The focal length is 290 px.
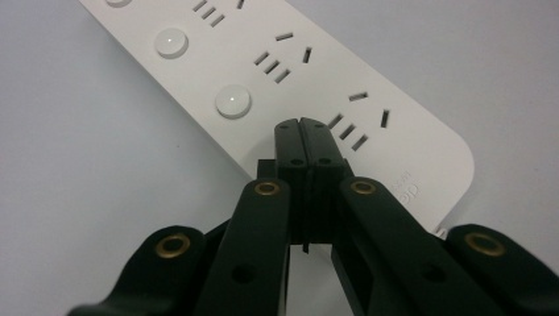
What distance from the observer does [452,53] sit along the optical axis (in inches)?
5.99

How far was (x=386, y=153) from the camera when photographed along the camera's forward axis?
0.110 metres

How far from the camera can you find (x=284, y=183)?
0.253 feet

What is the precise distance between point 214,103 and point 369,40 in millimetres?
96

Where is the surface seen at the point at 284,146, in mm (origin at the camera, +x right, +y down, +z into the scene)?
(1, -4, 89)

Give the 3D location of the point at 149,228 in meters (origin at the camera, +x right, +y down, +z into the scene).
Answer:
(-0.064, 0.035, 0.140)

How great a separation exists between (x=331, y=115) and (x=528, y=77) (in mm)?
113

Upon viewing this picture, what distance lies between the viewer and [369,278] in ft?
0.206

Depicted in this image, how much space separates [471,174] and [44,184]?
0.201 m

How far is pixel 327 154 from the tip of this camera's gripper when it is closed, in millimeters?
25

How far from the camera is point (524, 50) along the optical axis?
0.149 meters

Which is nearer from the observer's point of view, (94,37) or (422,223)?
(422,223)

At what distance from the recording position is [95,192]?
147 millimetres

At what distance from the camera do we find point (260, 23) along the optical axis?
0.130 metres

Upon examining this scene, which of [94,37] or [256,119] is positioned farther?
[94,37]

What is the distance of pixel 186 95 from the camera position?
123 millimetres

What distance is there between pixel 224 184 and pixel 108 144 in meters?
0.069

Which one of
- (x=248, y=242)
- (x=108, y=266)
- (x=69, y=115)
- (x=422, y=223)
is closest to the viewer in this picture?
(x=248, y=242)

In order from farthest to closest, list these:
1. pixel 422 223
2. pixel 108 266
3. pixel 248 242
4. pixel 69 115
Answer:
pixel 69 115, pixel 108 266, pixel 422 223, pixel 248 242

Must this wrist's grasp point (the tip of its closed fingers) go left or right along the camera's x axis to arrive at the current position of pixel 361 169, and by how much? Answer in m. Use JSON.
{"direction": "right", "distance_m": 0.027}

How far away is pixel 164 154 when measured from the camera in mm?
150

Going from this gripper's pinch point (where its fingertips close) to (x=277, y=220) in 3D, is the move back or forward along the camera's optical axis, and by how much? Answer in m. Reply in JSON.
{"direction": "back", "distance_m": 0.043}

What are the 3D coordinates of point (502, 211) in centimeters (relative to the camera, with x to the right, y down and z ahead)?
(10.2, 2.4, 12.9)

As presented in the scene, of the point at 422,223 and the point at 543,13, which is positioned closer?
the point at 422,223

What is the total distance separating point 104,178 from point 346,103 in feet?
0.417

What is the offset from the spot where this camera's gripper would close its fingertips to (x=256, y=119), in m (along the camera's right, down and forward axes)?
(-0.014, -0.011, 0.010)

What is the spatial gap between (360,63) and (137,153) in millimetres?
119
